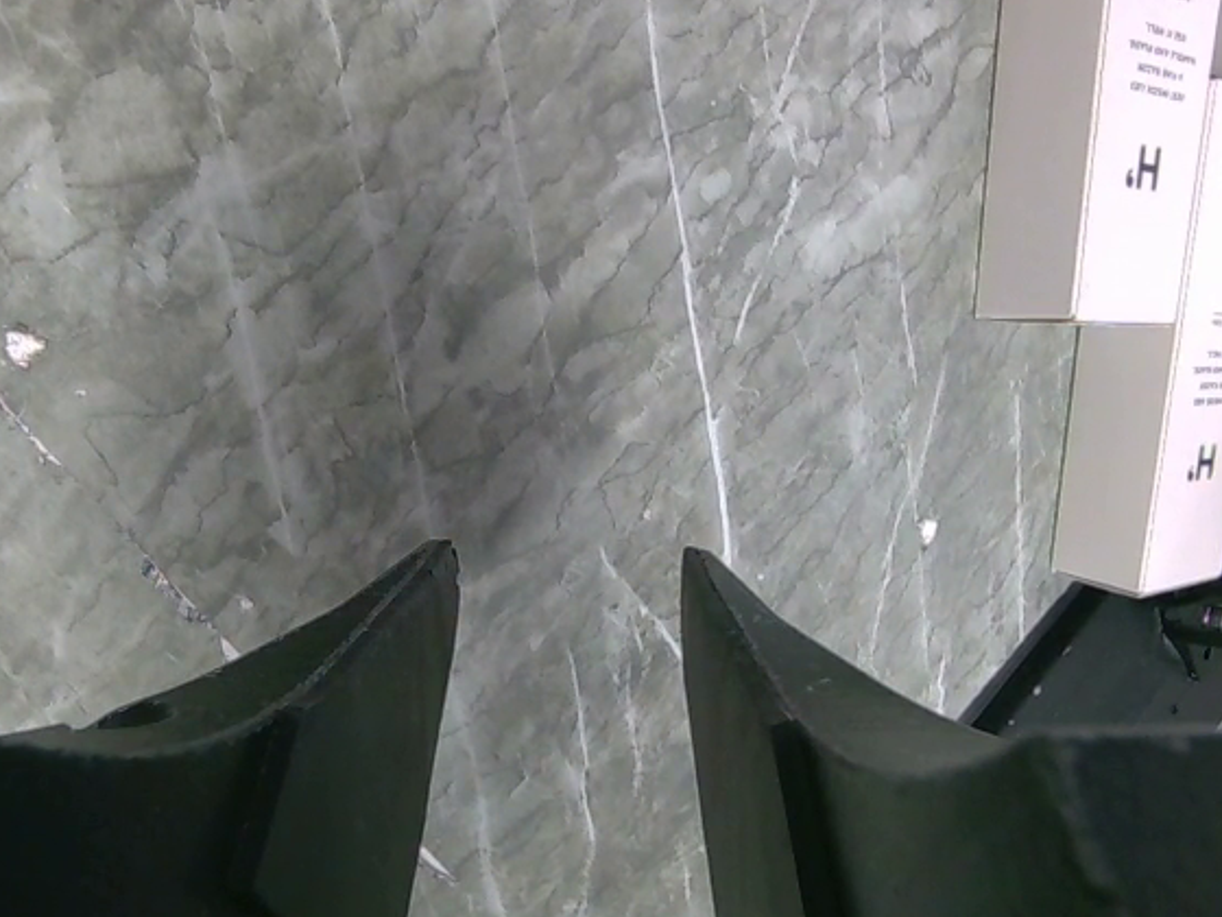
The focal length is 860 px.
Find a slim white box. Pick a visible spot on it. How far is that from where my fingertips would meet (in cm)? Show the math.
Where the fingertips would meet: pixel (567, 565), depth ≈ 14.9 cm
Slim white box: pixel (1107, 33), depth ≈ 22.7 cm
Ahead = object depth − fingertip depth = 22.7 − 14.9 = 7.8 cm
Right of the fingertips ≈ 14.2 cm
Down from the fingertips ≈ -13.3 cm
Distance = √(ahead² + right² + down²) = √(7.8² + 14.2² + (-13.3)²) = 21.0 cm
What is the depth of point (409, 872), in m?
0.116
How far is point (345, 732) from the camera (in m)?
0.086
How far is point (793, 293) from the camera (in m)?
0.229
